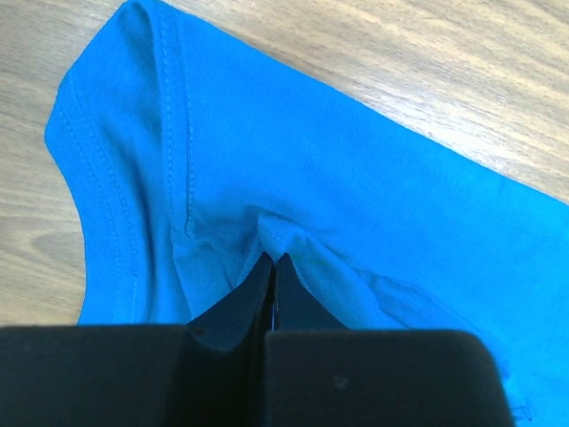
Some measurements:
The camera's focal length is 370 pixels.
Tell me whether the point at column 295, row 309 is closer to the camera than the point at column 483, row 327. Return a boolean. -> true
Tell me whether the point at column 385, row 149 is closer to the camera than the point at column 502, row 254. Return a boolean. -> true
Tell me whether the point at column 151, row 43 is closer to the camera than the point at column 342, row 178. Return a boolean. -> true
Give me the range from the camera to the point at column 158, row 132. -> 0.141 m
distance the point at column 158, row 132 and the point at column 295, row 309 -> 0.089 m
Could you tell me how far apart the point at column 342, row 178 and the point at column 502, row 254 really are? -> 0.091 m
